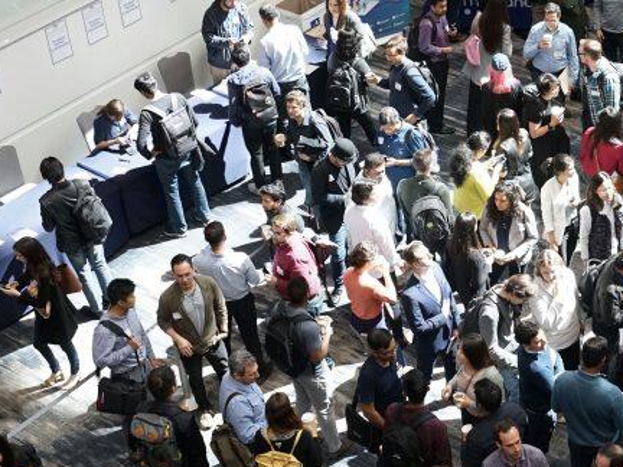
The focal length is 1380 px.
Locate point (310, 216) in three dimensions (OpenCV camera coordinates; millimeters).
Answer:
(-1, -138, 11561)

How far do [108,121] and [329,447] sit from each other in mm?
3852

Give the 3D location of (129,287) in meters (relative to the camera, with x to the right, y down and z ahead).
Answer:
(-1.09, 0.33, 8.51)

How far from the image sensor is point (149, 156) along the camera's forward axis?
446 inches

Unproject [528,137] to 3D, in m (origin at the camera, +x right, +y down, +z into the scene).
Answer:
(1.62, -0.72, 10.23)

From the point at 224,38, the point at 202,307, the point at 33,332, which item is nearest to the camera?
the point at 202,307

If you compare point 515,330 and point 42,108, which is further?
point 42,108

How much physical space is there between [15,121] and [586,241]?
517 cm

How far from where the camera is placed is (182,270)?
878 cm

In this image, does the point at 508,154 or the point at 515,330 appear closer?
the point at 515,330

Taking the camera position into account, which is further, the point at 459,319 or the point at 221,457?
the point at 459,319

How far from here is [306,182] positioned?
427 inches

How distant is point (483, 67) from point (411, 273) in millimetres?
3591

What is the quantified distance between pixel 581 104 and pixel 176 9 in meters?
3.81

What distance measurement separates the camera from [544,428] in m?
8.11

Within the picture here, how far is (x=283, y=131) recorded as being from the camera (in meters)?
11.9

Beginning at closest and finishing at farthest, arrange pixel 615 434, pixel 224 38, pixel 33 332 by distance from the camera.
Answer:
pixel 615 434 → pixel 33 332 → pixel 224 38

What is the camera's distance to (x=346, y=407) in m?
9.03

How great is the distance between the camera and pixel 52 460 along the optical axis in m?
9.60

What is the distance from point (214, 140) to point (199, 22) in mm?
1803

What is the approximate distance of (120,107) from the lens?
11.4 meters

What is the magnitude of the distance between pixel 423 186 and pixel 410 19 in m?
5.24

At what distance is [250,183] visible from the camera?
1228 cm
